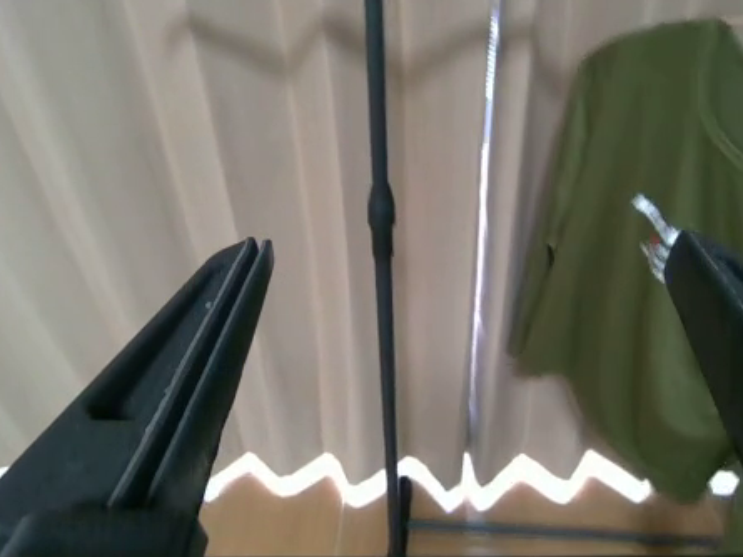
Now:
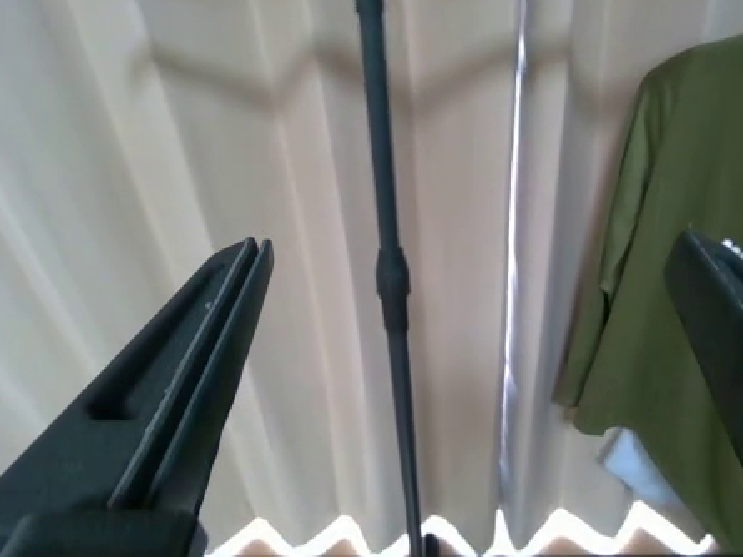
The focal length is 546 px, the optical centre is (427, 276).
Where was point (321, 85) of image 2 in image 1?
[327, 55]
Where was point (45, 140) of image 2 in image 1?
[89, 92]
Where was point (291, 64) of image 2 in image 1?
[303, 35]
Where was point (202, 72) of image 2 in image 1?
[228, 39]
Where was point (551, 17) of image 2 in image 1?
[520, 2]
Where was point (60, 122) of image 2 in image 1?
[104, 77]
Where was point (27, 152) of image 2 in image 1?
[72, 102]
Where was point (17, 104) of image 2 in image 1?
[68, 59]
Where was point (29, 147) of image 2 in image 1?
[74, 97]
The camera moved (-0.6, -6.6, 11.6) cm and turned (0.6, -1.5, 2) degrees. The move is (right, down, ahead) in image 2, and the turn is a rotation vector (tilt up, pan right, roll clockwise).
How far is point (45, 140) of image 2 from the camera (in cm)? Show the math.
In image 1: (89, 92)
Lens distortion: small
With the camera's turn undone = (89, 92) rotated by (-0.6, 1.5, -2) degrees = (104, 113)
Shift in x = 104 - 45 = 59 px
Pixels from centre = 104 - 427 = -323 px
Depth = (focal length * move right - pixels from centre * move ahead) / shift = (546 * (-0.6) - (-323) * 11.6) / 59 = (-327.6 - (-3746.8)) / 59 = 3419.2 / 59 = 58.0 cm
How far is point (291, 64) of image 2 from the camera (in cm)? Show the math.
In image 1: (303, 35)
Lens distortion: small
With the camera's turn undone = (303, 35) rotated by (-0.6, 1.5, -2) degrees = (310, 47)
Shift in x = 310 - 291 = 19 px
Pixels from centre = 310 - 427 = -117 px
Depth = (focal length * move right - pixels from centre * move ahead) / shift = (546 * (-0.6) - (-117) * 11.6) / 19 = (-327.6 - (-1357.2)) / 19 = 1029.6 / 19 = 54.2 cm
